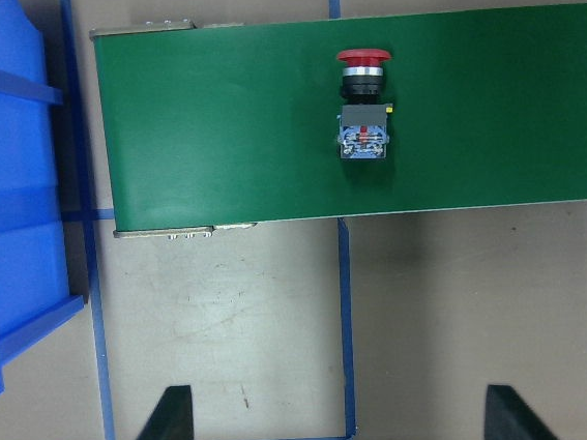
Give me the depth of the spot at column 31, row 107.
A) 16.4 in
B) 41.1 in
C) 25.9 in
A) 16.4 in
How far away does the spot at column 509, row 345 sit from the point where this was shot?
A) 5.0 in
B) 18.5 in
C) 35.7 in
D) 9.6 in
B) 18.5 in
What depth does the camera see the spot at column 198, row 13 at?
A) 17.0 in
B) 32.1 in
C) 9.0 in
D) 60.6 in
A) 17.0 in
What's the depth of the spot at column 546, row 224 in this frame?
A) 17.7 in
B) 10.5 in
A) 17.7 in
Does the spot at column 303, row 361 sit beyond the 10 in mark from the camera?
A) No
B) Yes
B) Yes
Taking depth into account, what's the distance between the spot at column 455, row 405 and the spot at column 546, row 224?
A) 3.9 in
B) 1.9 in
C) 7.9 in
C) 7.9 in
